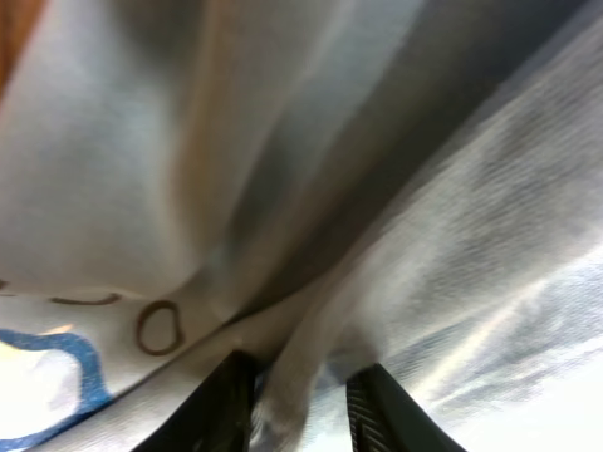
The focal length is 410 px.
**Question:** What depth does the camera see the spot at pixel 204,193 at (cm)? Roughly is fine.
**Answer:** I'd estimate 8 cm.

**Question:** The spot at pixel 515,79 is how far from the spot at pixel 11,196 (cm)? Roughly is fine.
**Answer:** 9 cm or so.

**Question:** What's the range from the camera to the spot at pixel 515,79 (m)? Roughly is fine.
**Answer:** Looks like 0.06 m.

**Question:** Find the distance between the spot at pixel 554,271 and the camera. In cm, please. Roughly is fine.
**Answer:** Looks like 8 cm.

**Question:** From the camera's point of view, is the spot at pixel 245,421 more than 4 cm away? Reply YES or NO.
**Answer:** YES

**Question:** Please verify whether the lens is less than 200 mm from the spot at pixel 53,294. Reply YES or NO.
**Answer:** YES

